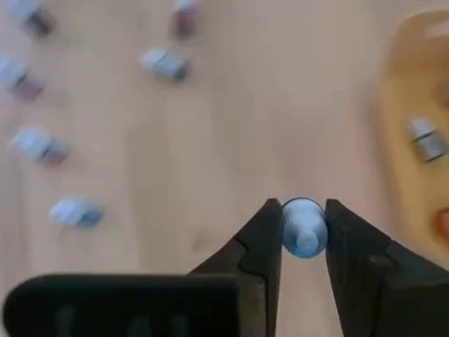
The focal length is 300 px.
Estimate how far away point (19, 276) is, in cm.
26.1
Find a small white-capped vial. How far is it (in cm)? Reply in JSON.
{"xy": [160, 61], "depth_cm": 29.6}
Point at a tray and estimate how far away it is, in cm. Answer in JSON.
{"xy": [434, 41], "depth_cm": 26.6}
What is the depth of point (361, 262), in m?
0.068
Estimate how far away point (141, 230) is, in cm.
27.1
